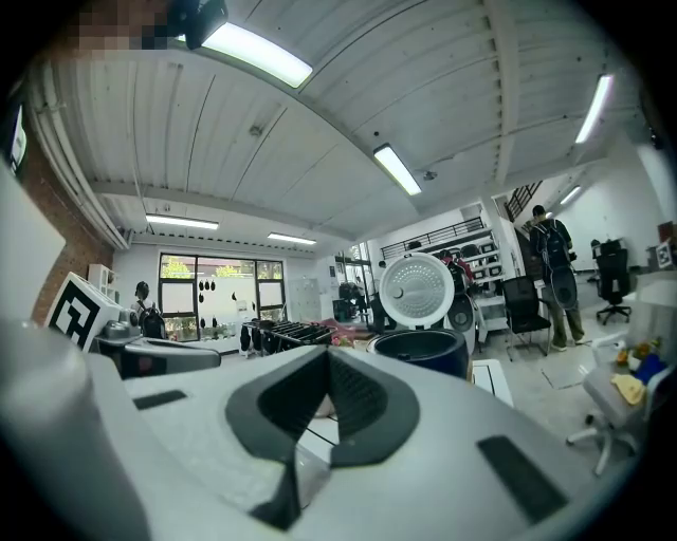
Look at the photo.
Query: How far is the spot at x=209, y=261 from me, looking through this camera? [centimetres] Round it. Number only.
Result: 359
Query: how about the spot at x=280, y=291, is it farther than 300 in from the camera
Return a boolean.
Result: false
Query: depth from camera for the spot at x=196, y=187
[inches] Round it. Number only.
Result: 70
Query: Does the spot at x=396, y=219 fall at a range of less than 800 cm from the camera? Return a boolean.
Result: true
